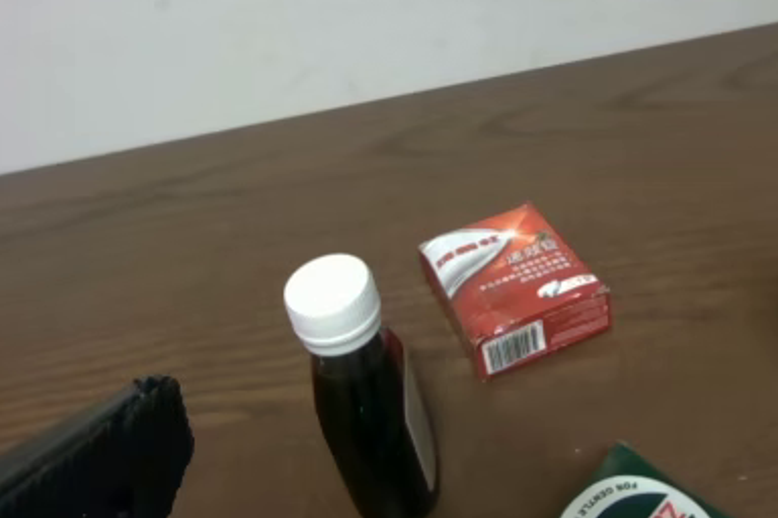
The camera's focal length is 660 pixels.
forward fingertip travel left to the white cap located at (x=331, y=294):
0.109 metres.
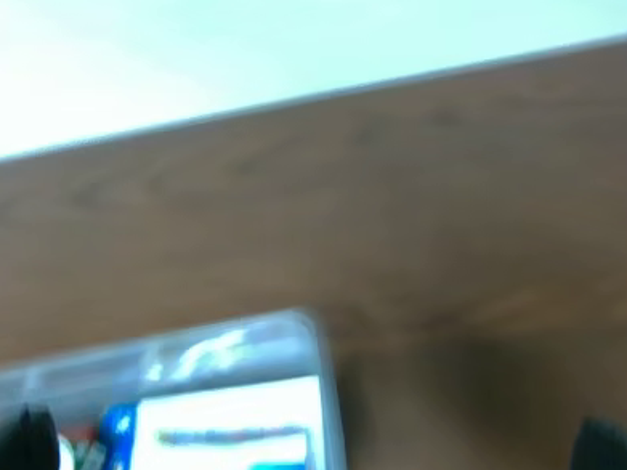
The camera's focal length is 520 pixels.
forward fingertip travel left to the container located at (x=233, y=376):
0.252 metres.
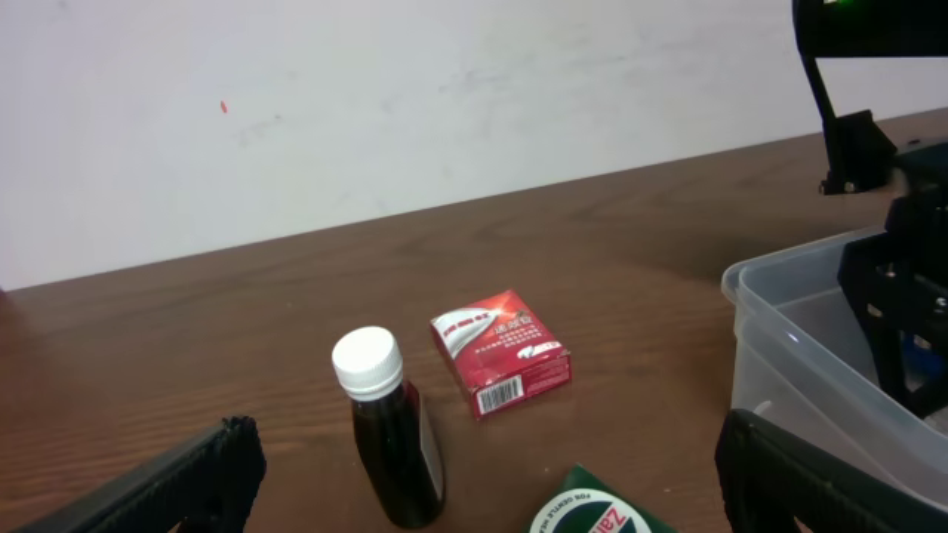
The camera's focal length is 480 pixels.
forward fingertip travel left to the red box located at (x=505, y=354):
0.188 metres.
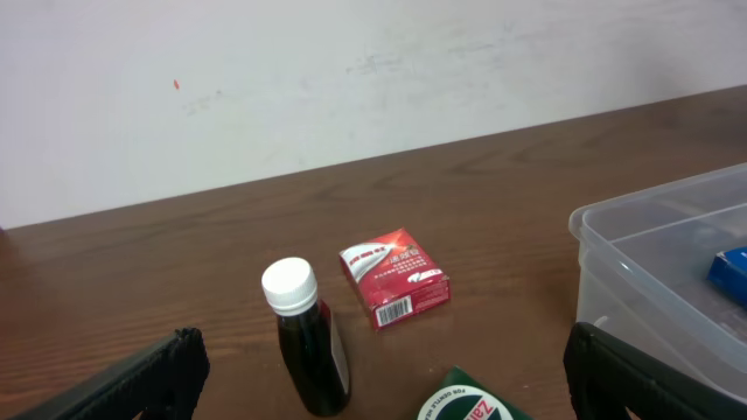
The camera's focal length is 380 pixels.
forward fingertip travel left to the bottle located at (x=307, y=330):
0.101 metres.
